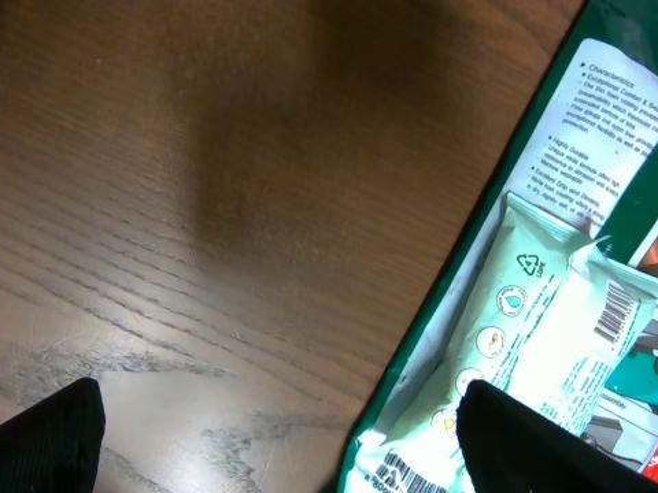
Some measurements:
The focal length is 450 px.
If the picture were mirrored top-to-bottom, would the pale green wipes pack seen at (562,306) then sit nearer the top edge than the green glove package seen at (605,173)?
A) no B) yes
B
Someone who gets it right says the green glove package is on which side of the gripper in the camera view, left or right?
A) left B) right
B
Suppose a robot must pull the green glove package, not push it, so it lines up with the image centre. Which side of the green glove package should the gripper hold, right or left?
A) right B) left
B
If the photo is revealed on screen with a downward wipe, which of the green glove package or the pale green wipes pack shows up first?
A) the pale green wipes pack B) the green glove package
B
